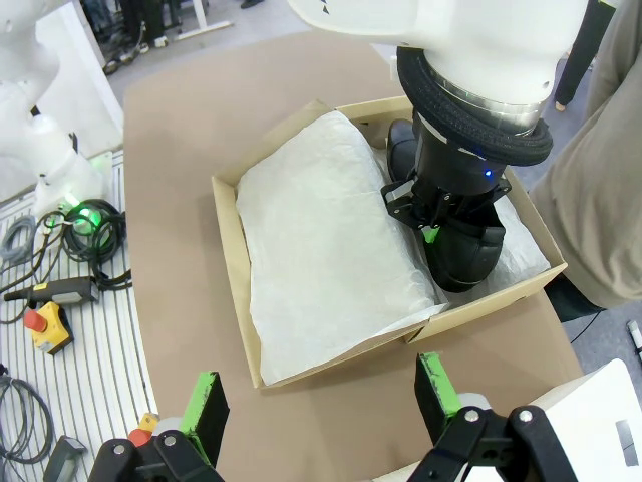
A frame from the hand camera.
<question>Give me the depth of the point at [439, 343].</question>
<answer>Roughly 17.6 in from the viewpoint.</answer>
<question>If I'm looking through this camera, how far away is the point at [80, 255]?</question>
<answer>I'd say 27.0 in.</answer>
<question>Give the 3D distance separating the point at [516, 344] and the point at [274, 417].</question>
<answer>Close to 12.9 in.</answer>
